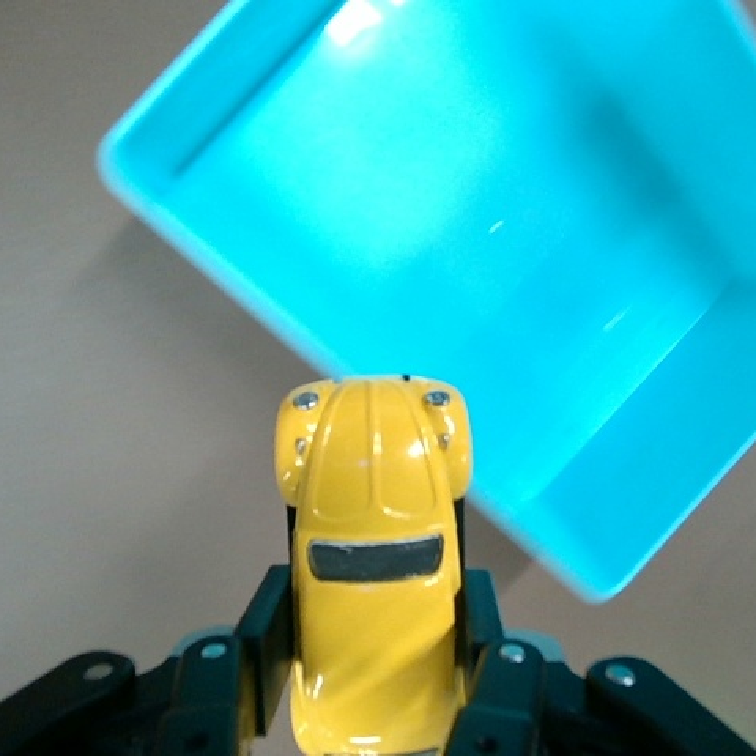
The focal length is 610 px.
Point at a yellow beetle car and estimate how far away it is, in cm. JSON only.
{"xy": [372, 449], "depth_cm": 14.0}
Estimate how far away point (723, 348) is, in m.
0.391
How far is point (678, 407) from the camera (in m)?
0.387
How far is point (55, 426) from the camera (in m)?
0.332
